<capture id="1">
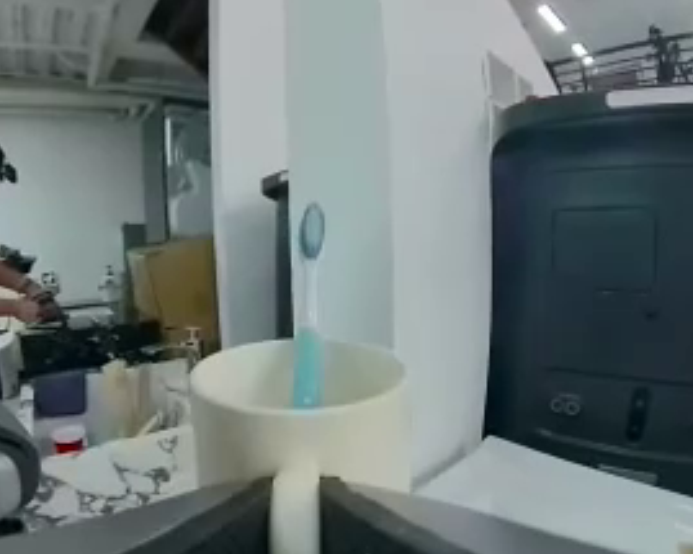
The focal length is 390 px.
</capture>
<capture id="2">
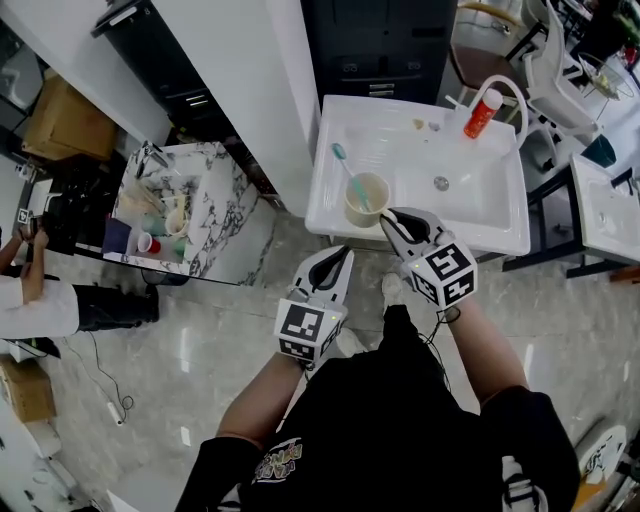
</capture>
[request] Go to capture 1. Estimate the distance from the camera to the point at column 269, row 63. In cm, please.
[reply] ~140.5 cm
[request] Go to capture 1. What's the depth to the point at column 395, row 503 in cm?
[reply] ~9.2 cm
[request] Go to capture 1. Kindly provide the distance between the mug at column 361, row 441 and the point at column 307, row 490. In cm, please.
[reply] ~2.3 cm
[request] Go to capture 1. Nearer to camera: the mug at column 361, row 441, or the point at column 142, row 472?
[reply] the mug at column 361, row 441
